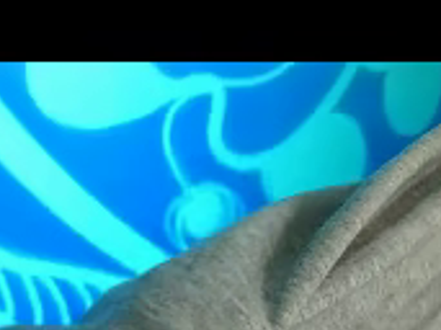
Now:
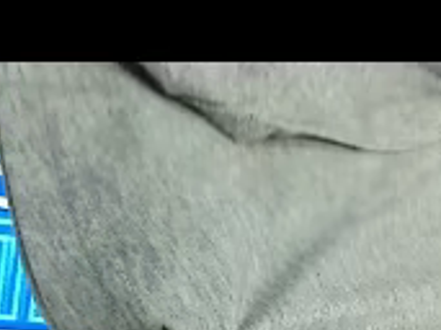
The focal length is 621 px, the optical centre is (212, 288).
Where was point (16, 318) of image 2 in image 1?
out of view
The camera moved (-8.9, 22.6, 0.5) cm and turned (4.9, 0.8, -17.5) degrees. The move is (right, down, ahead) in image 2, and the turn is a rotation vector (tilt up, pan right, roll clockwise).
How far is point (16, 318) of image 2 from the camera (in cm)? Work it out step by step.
In image 1: out of view, so can't triangulate
Depth ≈ 29.4 cm
